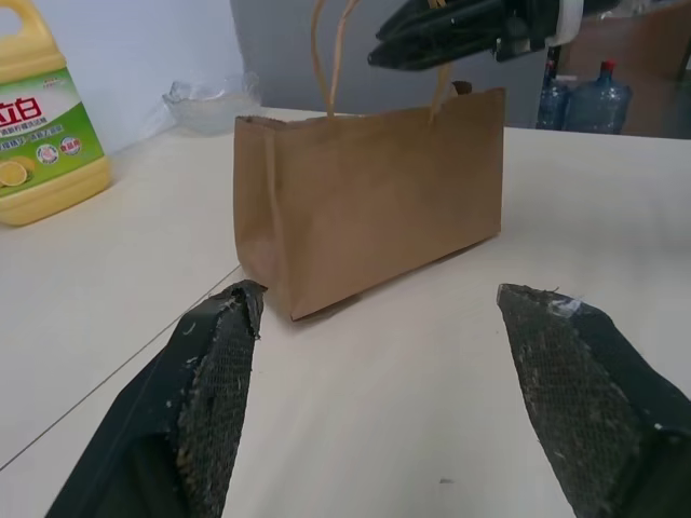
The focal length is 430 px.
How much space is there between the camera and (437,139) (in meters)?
0.306

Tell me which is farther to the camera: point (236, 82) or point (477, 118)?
point (236, 82)

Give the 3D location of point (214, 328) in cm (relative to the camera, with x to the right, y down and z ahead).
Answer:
(-2.3, 1.2, 7.4)

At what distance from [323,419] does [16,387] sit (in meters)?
0.220

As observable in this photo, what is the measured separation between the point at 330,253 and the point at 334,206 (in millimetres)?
33

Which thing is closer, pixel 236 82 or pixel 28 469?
pixel 28 469

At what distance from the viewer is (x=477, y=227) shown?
358 millimetres

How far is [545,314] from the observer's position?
8.1cm

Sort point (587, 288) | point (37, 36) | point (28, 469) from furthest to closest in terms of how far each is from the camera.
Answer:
point (37, 36) > point (587, 288) > point (28, 469)

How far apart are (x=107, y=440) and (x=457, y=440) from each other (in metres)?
0.203

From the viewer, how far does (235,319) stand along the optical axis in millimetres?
85

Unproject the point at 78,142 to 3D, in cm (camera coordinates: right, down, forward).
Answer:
(-33.0, -14.5, 52.0)

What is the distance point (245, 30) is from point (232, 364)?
2.923 feet

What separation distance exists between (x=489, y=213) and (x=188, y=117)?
0.543 m

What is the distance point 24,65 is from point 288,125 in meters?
0.395

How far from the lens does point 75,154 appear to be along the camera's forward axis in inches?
20.46

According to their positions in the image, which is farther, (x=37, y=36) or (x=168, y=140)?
(x=168, y=140)

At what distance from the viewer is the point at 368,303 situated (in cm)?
32.3

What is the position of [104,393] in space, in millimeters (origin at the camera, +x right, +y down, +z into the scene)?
(-160, 88, 279)

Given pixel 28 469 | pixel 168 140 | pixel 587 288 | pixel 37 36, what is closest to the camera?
pixel 28 469

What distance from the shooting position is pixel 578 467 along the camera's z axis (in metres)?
0.071

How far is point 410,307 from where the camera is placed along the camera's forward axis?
31.5cm

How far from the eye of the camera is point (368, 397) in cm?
25.5
